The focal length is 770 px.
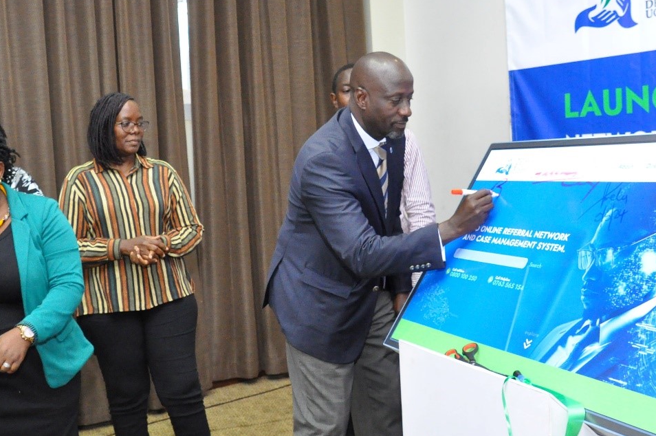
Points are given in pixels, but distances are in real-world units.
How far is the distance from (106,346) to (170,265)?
0.37 m

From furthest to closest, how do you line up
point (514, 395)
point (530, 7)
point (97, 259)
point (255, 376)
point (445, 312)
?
point (255, 376) → point (530, 7) → point (97, 259) → point (445, 312) → point (514, 395)

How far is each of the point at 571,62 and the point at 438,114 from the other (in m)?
1.12

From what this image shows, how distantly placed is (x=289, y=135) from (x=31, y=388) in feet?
8.29

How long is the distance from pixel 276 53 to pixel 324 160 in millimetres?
2484

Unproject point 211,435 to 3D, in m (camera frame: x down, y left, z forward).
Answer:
(1.03, 0.55, 3.67)

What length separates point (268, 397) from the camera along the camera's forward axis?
13.7 feet

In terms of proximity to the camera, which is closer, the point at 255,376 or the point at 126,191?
the point at 126,191

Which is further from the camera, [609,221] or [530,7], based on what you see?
[530,7]

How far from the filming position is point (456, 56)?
4.24 m

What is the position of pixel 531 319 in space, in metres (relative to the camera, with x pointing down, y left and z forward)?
(0.22, -0.44, 1.67)

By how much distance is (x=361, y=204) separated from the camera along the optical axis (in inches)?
83.8

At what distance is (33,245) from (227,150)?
223cm

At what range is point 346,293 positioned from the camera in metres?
2.14

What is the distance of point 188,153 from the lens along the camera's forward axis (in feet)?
14.1

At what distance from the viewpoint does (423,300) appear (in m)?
2.01

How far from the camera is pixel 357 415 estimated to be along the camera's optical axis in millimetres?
2385

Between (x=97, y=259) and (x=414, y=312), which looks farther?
(x=97, y=259)

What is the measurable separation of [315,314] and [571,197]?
78 cm

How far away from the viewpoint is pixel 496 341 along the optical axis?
67.9 inches

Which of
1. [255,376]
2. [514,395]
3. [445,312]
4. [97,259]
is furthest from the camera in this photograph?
[255,376]

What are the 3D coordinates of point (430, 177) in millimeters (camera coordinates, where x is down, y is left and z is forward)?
(-239, -609, 4543)

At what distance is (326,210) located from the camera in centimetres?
202
